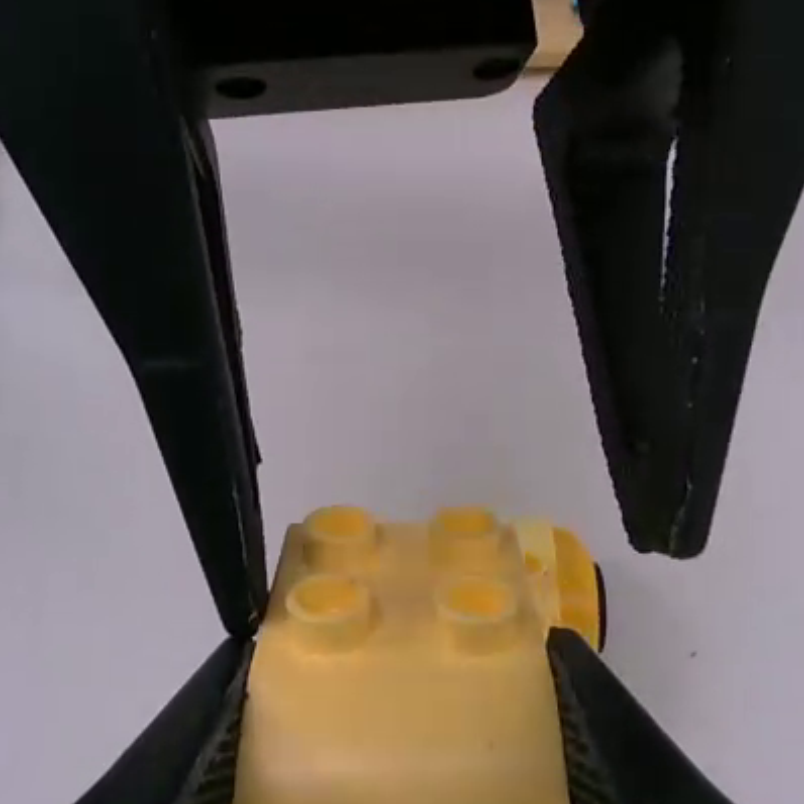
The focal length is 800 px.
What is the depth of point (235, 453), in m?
0.082
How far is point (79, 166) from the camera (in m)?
0.069
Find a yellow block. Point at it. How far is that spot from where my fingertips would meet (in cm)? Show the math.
Where the fingertips would meet: pixel (403, 677), depth ≈ 9.5 cm
Yellow block: pixel (403, 740), depth ≈ 7.4 cm
Forward = object depth - fingertip depth = 7.4 - 9.5 = -2.1 cm
Right of the fingertips ≈ 0.0 cm
Down from the fingertips ≈ -0.2 cm
Straight-line distance = √(forward² + right² + down²) = √((-2.1)² + 0.0² + (-0.2)²) = 2.1 cm
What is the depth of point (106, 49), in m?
0.066
